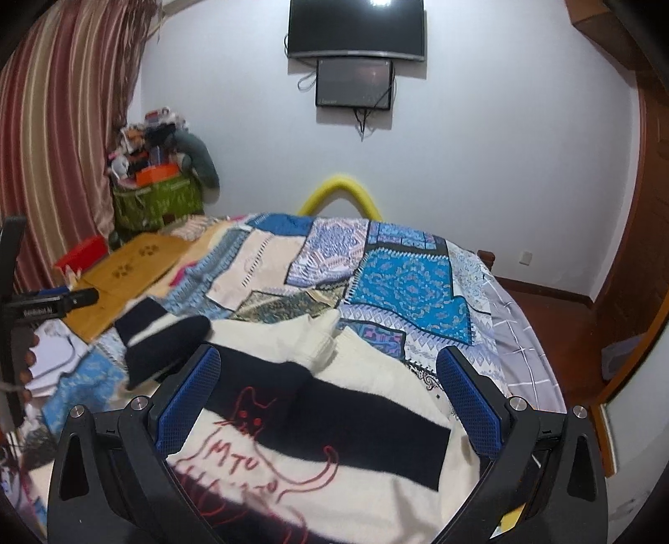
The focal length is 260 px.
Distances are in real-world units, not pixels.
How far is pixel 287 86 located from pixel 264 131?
31.2 centimetres

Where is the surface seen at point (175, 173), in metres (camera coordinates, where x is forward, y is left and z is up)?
(1.353, 0.964, 0.671)

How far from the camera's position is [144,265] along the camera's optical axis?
27.06 inches

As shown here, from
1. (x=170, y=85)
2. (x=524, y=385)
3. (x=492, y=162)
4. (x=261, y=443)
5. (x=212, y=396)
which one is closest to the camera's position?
(x=261, y=443)

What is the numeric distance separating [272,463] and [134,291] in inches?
24.81

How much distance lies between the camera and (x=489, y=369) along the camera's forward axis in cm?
36.4

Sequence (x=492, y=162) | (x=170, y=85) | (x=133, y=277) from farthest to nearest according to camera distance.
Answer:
(x=170, y=85)
(x=492, y=162)
(x=133, y=277)

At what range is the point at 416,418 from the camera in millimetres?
265

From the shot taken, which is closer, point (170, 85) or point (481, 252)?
point (481, 252)

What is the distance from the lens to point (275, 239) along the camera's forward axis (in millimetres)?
725

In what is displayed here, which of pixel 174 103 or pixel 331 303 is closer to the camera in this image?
pixel 331 303

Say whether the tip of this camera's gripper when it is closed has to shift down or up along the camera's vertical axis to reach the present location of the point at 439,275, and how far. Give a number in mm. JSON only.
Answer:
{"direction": "up", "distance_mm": 42}

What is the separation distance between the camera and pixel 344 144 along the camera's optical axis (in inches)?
51.59

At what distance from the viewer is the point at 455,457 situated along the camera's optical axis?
24.1 centimetres

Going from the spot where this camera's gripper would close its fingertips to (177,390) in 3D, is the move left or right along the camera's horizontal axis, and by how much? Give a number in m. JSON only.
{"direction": "left", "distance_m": 0.054}

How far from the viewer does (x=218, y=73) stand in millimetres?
1175

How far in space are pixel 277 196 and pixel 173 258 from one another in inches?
38.13

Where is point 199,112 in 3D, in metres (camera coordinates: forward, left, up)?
(1.345, 0.871, 1.129)

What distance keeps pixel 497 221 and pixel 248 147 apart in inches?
63.48

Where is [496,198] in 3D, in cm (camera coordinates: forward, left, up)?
(123.3, -99.6, 46.5)

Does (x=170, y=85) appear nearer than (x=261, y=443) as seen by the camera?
No

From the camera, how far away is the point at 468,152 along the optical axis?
1.147m

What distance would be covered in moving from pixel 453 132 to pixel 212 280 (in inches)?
53.27

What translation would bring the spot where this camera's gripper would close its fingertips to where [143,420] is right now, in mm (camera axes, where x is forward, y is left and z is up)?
(-72, 59, -8)

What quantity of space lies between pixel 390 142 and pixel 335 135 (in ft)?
1.015

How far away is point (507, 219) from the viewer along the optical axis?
4.167ft

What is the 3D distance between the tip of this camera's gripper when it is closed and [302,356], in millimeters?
171
